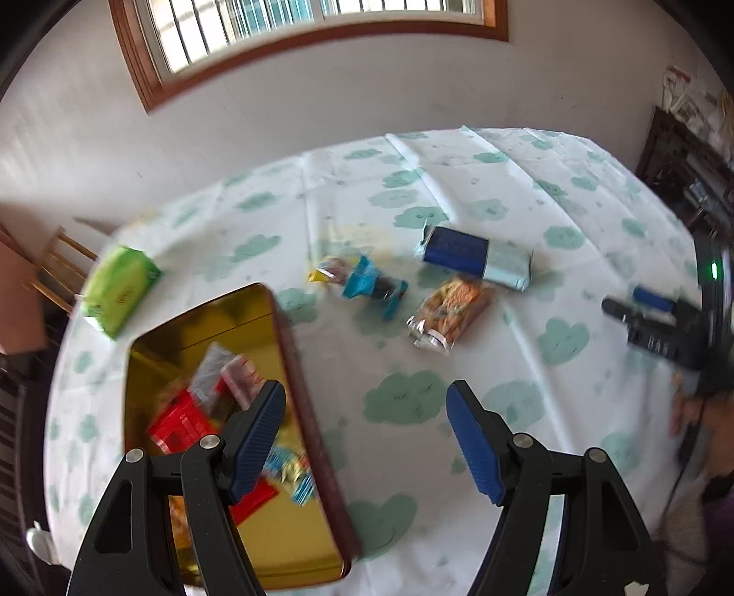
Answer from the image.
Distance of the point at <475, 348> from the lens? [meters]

approx. 0.225 meters

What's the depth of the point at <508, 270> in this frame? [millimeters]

approx. 236 millimeters

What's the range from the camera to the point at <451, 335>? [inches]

approx. 8.6 inches

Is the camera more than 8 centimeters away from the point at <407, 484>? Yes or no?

yes

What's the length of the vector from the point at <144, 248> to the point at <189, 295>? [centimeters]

approx. 23.3 centimeters

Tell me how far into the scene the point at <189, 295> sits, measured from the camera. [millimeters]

approx. 307 millimeters

